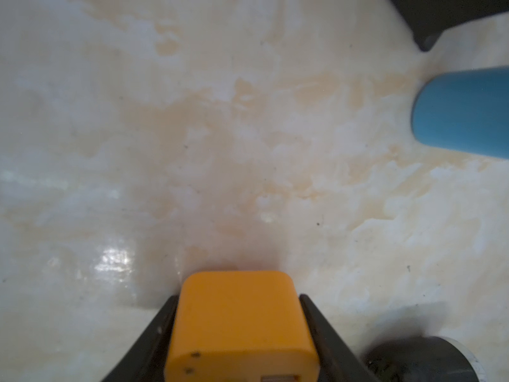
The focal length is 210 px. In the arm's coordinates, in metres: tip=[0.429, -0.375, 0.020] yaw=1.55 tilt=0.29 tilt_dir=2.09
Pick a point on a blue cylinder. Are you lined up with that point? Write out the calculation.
Blue cylinder: pixel (478, 112)
Where the gripper would land: (235, 293)
Offset right in the image ≈ 0.080 m
Offset up in the image ≈ 0.077 m
Image right, in the arm's axes = (cos(yaw), sin(yaw)) = (cos(1.55), sin(1.55)) = (0.021, 1.000)
Image up, in the arm's axes = (-sin(yaw), cos(yaw)) = (-1.000, 0.021)
Move = offset right * image right + offset up * image up = 0.080 * (0.021, 1.000) + 0.077 * (-1.000, 0.021) = (-0.075, 0.082) m
Target = tip + move = (0.429, -0.375) + (-0.075, 0.082) = (0.354, -0.293) m
Length of the move = sqrt((-0.075)^2 + 0.082^2) = 0.111 m
Lined up (within 0.02 m)? 0.111 >= 0.02, so no
